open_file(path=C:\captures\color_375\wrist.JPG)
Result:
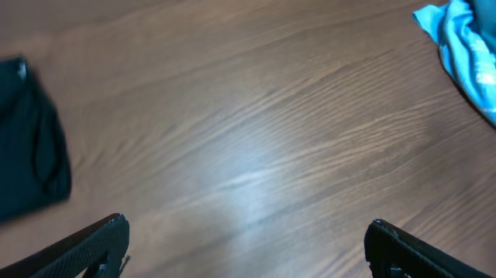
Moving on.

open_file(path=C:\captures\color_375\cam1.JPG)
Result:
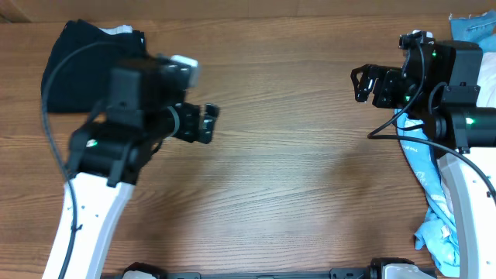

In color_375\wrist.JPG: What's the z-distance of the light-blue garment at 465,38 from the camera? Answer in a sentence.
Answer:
It's roughly 477mm from the lens.
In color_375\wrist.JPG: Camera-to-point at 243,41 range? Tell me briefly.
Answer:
Maybe 479mm.
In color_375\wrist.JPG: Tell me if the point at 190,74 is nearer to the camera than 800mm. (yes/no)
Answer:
yes
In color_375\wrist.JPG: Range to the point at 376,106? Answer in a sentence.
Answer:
I'd estimate 459mm.
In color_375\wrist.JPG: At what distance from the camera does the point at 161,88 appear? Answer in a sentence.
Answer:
It's 434mm away.
